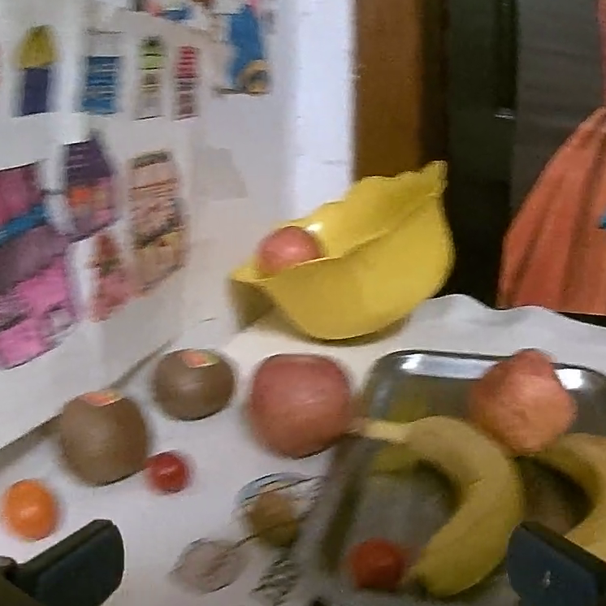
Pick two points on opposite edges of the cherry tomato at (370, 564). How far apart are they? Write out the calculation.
Actual size ~ 2.6 cm
Endpoints: (348, 564), (405, 564)
Apparent size = 405 - 348 = 57 px
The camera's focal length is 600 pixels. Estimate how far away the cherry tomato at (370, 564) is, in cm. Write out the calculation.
Depth = focal length * actual size / apparent size = 600 * 2.6 / 57 = 27.4 cm
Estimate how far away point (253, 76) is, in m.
0.55
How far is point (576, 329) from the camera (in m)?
0.61
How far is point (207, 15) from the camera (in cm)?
44.4
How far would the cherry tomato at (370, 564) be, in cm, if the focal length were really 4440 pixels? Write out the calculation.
Depth = focal length * actual size / apparent size = 4440 * 2.6 / 57 = 202.5 cm
